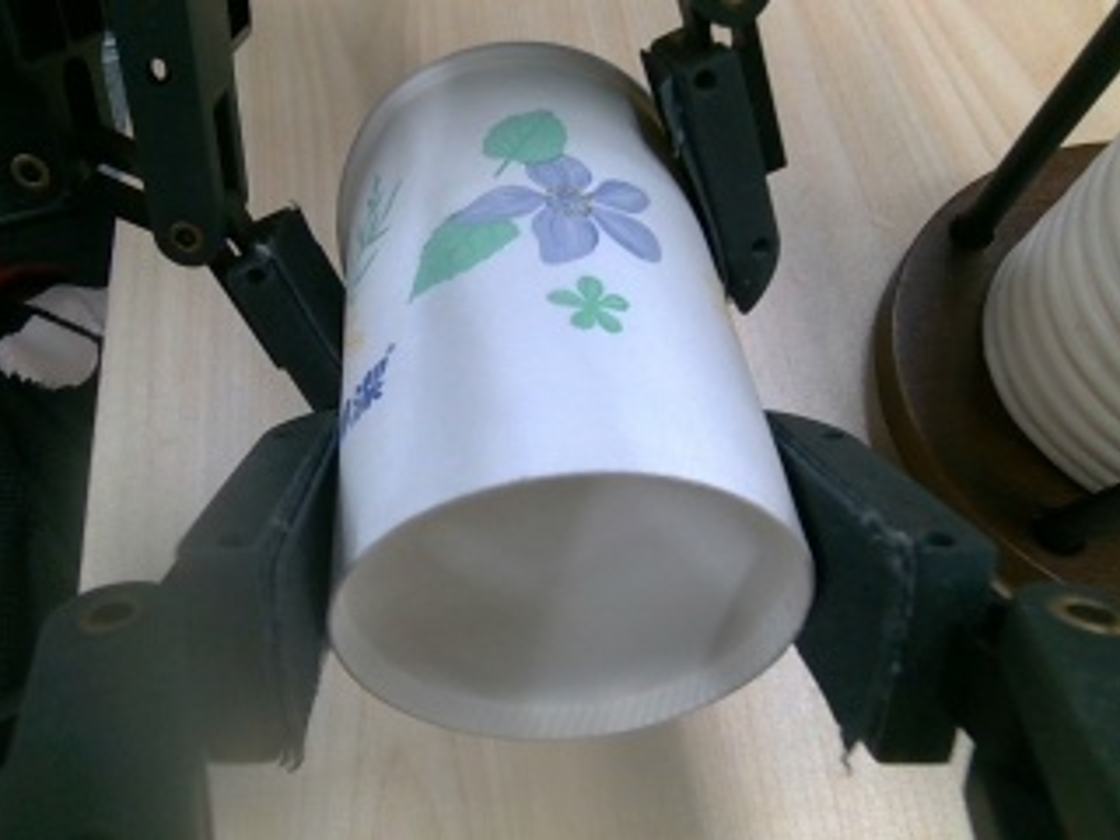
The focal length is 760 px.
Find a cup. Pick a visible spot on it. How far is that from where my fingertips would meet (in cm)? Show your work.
Where the fingertips would meet: at (545, 463), depth ≈ 11.2 cm
Cup: at (572, 593), depth ≈ 7.1 cm
Forward = object depth - fingertip depth = 7.1 - 11.2 = -4.1 cm
Right of the fingertips ≈ -0.1 cm
Down from the fingertips ≈ 1.0 cm
Straight-line distance = √(forward² + right² + down²) = √((-4.1)² + (-0.1)² + 1.0²) = 4.2 cm
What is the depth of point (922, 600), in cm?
6.3
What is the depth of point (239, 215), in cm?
11.4
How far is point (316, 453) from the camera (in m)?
0.079
